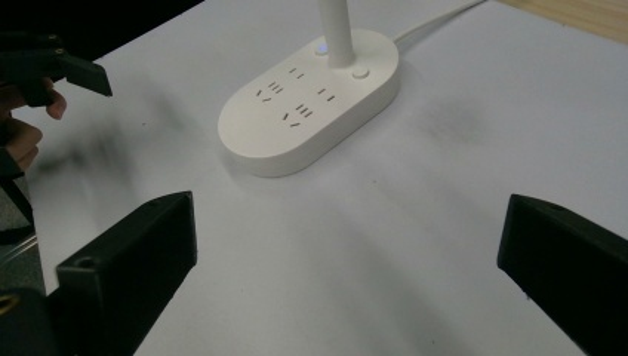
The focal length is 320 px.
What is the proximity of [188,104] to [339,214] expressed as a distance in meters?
0.223

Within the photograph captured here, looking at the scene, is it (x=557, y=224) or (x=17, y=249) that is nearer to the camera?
(x=557, y=224)

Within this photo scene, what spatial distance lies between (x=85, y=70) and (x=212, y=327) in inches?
8.96

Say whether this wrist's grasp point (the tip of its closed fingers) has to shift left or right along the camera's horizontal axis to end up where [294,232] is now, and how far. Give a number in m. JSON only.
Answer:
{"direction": "left", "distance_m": 0.024}

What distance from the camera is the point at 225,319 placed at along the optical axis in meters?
0.220

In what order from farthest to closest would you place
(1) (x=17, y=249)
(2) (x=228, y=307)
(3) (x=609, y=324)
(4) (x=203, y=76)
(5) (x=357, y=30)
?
1. (1) (x=17, y=249)
2. (4) (x=203, y=76)
3. (5) (x=357, y=30)
4. (2) (x=228, y=307)
5. (3) (x=609, y=324)

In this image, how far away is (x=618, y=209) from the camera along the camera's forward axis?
0.664 ft

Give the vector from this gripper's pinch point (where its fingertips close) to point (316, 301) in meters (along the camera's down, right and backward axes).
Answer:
(0.076, -0.007, -0.101)

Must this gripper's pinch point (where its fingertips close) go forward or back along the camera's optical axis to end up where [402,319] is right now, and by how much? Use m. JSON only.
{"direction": "forward", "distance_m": 0.084}

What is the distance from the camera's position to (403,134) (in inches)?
10.73

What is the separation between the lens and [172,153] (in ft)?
1.053

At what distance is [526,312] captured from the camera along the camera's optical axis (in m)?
0.184

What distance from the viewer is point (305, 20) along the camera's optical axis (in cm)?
40.1

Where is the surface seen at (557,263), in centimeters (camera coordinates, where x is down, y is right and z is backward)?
(2.0, 5.6, -7.3)

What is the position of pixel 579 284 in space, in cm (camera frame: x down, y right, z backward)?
(2.3, 5.7, -6.8)

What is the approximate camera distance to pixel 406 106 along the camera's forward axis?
0.289 meters

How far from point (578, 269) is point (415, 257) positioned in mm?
151

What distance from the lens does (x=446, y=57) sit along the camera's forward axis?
0.312m

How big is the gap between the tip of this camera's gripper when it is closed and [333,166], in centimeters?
15.8

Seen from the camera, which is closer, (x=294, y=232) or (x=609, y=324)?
(x=609, y=324)

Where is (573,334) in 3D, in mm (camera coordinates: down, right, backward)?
(35, 58, -71)

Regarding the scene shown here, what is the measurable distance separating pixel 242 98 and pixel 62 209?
0.207 m

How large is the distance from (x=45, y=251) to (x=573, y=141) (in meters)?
0.444

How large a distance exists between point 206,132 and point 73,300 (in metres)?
0.284

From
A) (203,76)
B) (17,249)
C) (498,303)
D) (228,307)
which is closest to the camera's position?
(498,303)

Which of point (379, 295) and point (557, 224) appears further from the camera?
point (379, 295)

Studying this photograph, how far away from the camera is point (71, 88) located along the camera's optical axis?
16.90 inches
